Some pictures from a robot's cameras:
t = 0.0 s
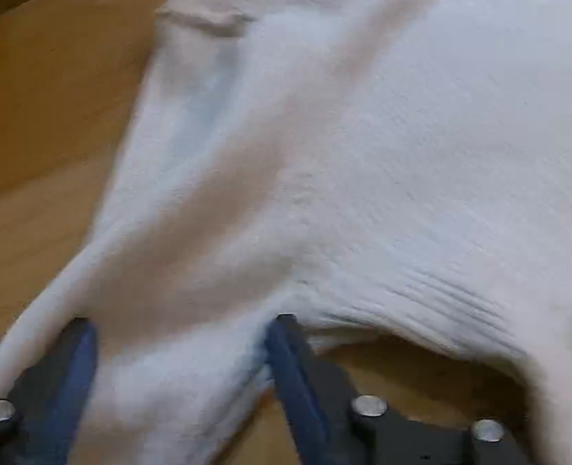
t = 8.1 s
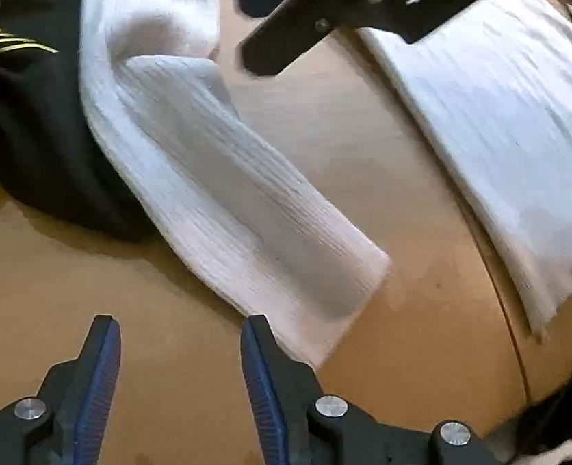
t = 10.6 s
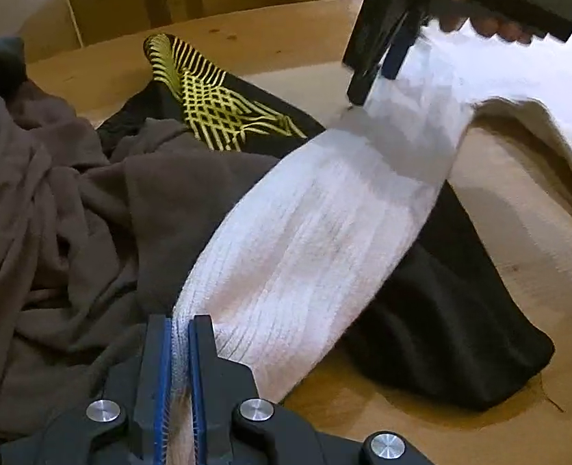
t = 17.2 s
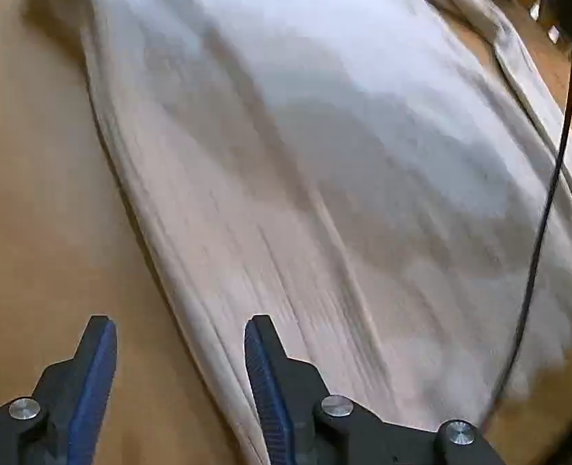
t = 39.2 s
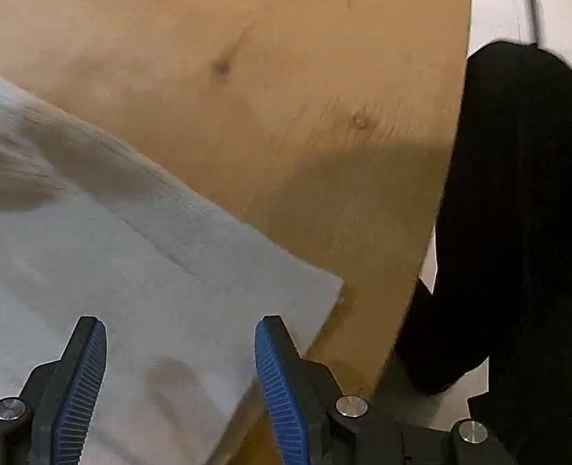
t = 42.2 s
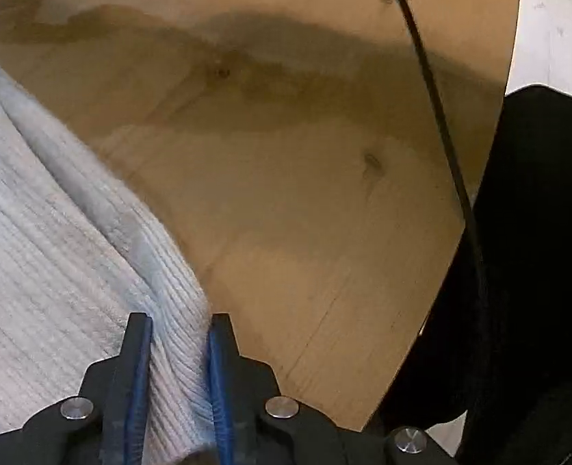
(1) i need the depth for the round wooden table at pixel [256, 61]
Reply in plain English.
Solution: The distance from the camera to the round wooden table at pixel [256, 61] comes out to 7.0 in.
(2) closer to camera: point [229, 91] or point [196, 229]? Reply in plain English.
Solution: Comparing how far point [229, 91] and point [196, 229] are from the camera, the nearer is point [196, 229].
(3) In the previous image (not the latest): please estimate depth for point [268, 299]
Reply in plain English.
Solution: From the lens, point [268, 299] is about 6.1 in away.
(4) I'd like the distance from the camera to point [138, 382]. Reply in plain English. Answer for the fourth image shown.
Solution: From where the picture was taken, point [138, 382] is about 6.1 in away.
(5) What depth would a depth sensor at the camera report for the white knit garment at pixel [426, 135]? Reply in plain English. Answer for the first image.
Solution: The range from the camera to the white knit garment at pixel [426, 135] is 6.8 in.
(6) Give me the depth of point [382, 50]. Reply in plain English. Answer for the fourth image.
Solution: Looking through the camera, point [382, 50] is about 12.4 in away.
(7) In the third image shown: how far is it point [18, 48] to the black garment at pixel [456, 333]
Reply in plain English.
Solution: The direct distance between point [18, 48] and the black garment at pixel [456, 333] works out to 15.6 in.
